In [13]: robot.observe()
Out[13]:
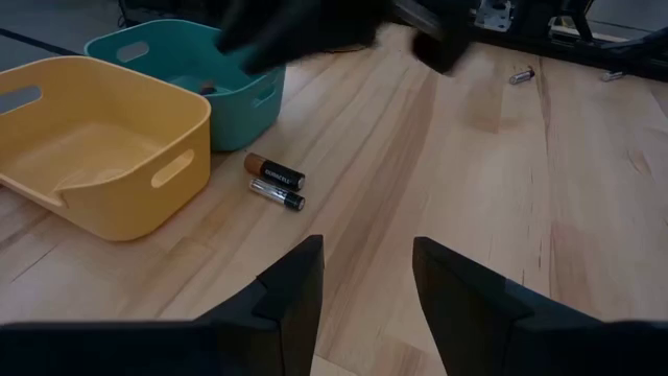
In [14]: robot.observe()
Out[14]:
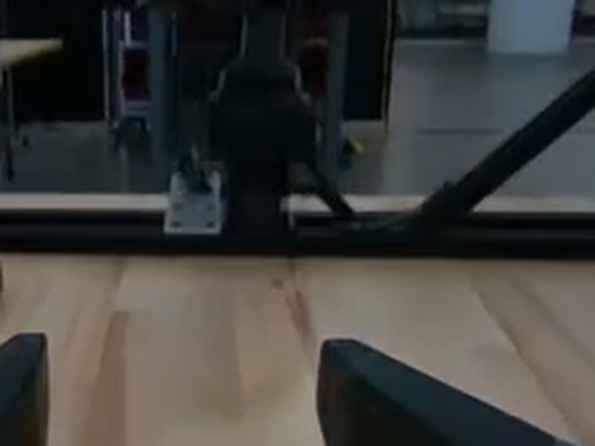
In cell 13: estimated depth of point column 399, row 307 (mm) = 198
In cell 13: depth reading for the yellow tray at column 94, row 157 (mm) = 265
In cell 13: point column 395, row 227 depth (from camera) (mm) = 243
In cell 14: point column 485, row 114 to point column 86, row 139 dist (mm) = 2003
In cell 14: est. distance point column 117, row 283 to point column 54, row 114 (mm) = 3114
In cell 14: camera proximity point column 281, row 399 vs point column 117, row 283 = point column 281, row 399
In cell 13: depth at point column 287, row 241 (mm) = 226
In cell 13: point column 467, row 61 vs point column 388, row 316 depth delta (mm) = 277
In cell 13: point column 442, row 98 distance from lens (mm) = 387
